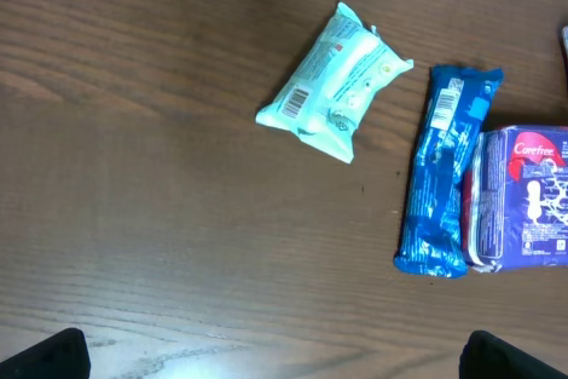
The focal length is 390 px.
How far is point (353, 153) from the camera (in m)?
0.352
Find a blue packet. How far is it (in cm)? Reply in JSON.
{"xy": [464, 86], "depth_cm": 34.2}
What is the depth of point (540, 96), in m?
0.396
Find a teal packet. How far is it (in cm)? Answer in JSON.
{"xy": [348, 67], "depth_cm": 31.6}
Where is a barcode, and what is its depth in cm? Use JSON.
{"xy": [295, 103], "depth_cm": 31.0}
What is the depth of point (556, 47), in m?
0.401
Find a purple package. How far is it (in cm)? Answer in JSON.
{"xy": [537, 182], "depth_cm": 32.5}
